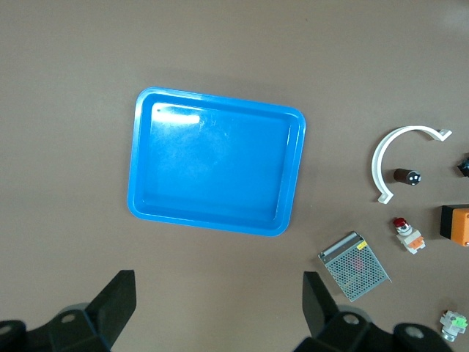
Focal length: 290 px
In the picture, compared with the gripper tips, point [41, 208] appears higher.
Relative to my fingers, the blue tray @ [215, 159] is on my left.
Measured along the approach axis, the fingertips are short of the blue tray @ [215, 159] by 44 cm.
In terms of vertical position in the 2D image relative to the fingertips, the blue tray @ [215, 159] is further up.
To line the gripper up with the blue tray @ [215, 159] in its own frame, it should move 3 cm left and 7 cm up.
